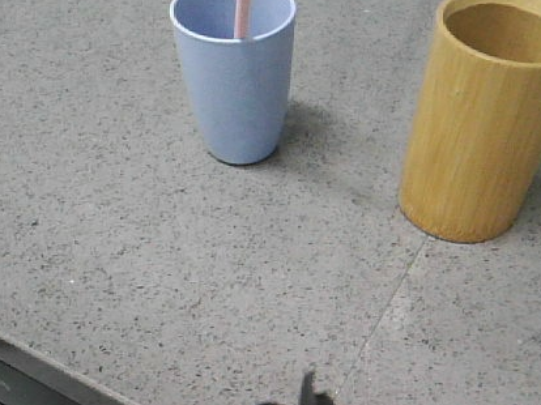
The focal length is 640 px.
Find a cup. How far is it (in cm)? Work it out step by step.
Position in the image: (235, 68)
Edge pixels: (182, 70), (290, 70)
Size in the image = 290 - 182 = 108 px
True size ≈ 6.9 cm
Depth = focal length * true size / size in the image = 640 * 6.9 / 108 = 40.9 cm
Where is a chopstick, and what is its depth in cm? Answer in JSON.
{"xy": [243, 4], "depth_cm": 35.5}
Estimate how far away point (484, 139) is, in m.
0.355
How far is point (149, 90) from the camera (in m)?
0.526
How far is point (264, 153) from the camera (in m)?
0.464
